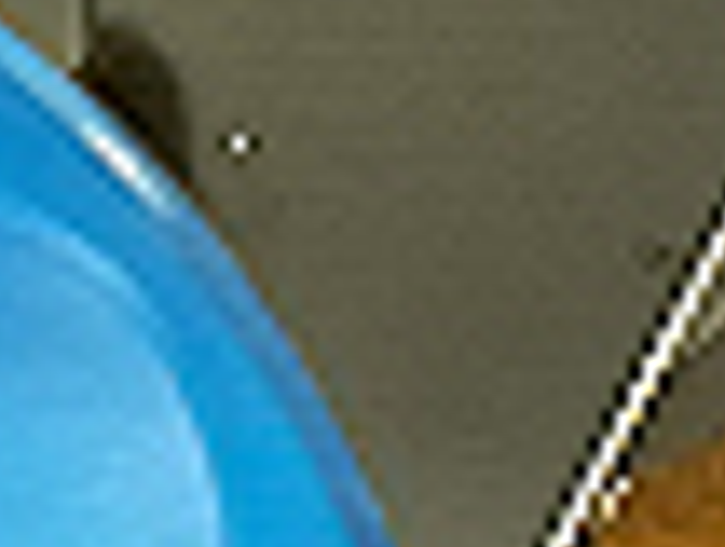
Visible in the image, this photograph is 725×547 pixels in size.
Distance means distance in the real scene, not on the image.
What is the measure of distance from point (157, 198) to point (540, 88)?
1.030 feet

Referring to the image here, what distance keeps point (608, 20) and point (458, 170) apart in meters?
0.068

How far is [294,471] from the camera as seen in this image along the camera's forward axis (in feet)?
0.409

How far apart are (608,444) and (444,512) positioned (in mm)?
52

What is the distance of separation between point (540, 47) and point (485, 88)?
22 millimetres

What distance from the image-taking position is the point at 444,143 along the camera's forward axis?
41.0 centimetres

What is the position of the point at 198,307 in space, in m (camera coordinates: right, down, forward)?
(-0.015, 0.003, 0.112)

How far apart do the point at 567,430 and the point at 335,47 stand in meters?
0.148

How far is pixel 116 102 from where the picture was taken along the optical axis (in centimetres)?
43.7

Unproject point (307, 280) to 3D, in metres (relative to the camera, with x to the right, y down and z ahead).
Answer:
(-0.019, 0.002, 0.407)

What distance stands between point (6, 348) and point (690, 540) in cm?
57.4

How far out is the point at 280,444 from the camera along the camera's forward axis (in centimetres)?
12.4

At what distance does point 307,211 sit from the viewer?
1.355 feet

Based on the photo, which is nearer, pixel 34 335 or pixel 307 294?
pixel 34 335

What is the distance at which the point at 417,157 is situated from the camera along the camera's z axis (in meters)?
0.411

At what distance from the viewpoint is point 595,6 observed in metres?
0.412

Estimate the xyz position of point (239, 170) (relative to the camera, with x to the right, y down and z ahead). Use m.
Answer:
(-0.042, -0.035, 0.420)

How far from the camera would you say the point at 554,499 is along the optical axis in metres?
0.377

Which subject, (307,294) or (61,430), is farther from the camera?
(307,294)

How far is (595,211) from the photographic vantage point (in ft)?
1.297
